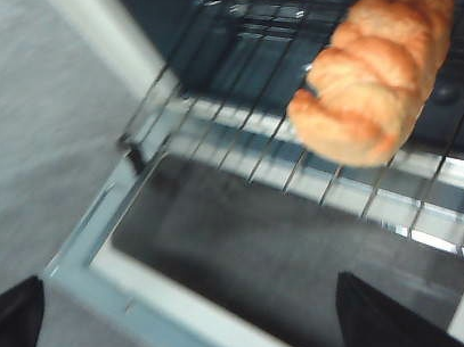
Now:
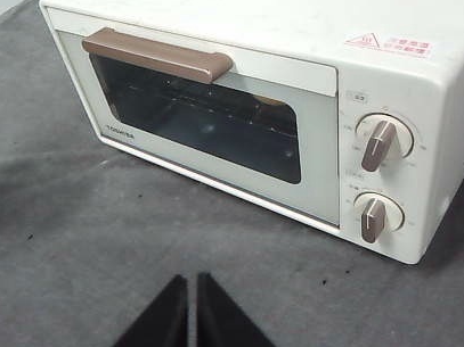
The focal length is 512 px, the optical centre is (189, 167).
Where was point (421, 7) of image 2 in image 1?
out of view
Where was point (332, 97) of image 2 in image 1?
out of view
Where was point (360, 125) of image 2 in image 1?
out of view
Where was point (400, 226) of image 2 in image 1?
out of view
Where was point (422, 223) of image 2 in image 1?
out of view
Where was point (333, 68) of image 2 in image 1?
out of view
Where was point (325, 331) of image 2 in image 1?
out of view
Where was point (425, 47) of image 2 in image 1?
out of view
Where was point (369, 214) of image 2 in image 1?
out of view
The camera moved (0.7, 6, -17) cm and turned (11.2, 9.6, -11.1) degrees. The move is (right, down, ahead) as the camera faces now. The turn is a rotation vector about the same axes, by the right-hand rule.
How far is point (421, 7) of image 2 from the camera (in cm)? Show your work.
Match in image 1: out of view, so can't triangulate
Depth by eye ≈ 34.2 cm
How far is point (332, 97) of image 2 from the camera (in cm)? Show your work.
Match in image 1: out of view, so can't triangulate
Depth by eye ≈ 34.1 cm
